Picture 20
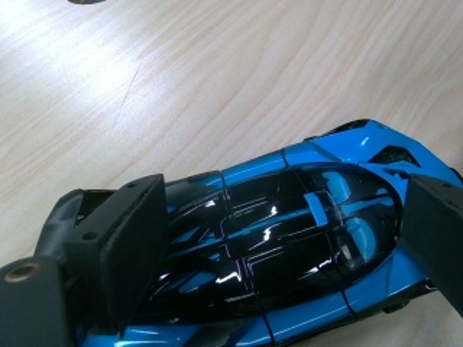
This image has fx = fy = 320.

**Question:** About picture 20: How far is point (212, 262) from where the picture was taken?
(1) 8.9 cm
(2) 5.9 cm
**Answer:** (1)

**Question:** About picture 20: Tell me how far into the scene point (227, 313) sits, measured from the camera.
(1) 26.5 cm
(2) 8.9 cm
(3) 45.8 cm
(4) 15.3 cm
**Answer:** (2)

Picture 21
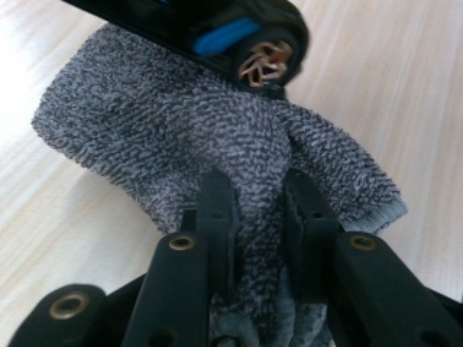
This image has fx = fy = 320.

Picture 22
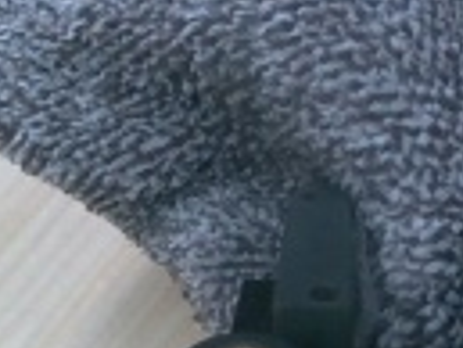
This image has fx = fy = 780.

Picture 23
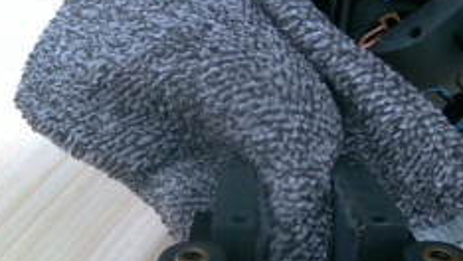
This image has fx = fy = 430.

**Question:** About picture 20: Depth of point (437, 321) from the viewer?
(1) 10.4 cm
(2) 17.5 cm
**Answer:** (1)

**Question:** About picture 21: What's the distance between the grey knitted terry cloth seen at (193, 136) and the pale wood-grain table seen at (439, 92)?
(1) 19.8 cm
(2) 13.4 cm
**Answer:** (1)

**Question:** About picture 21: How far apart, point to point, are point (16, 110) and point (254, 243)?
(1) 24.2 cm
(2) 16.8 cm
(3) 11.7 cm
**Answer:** (2)

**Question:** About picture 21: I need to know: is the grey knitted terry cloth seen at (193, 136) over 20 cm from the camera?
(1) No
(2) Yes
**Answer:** (1)

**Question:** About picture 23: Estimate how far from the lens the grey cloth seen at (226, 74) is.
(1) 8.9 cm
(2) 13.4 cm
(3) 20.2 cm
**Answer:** (1)

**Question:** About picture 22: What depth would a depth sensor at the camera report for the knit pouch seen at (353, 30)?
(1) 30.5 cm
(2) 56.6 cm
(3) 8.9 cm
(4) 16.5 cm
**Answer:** (3)

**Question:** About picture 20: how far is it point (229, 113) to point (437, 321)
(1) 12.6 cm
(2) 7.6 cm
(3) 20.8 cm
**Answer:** (1)

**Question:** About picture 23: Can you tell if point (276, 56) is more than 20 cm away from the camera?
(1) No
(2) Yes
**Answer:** (1)

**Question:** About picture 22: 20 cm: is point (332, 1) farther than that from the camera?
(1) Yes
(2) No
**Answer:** (2)

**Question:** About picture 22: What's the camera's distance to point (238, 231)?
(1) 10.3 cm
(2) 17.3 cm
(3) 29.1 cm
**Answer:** (1)

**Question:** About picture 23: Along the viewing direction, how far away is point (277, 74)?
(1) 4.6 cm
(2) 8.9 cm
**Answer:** (2)

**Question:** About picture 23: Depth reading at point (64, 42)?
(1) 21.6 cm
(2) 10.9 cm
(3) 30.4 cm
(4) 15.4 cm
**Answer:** (2)

